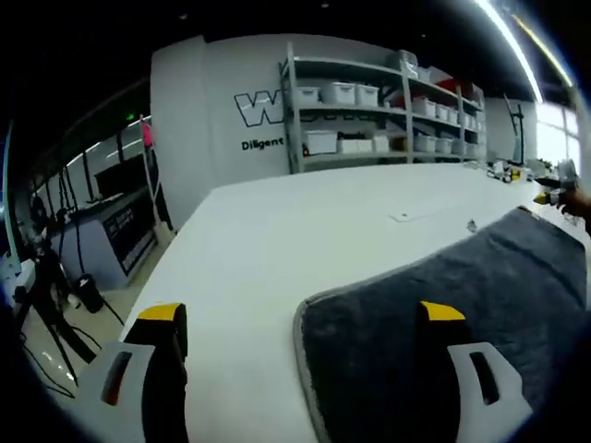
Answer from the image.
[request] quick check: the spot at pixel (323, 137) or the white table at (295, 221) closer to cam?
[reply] The white table at (295, 221) is the nearer one.
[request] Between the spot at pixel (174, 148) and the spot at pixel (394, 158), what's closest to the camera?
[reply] The spot at pixel (174, 148) is nearer.
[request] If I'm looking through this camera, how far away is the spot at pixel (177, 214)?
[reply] Somewhere near 2.44 metres.
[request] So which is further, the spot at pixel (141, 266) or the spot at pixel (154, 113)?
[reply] It would be the spot at pixel (154, 113).
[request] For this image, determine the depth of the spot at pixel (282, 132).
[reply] I'd estimate 2.56 metres.
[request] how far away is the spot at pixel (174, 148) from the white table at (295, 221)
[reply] ~2.63 metres
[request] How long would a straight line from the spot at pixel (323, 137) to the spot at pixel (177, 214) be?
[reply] About 2.28 metres apart.
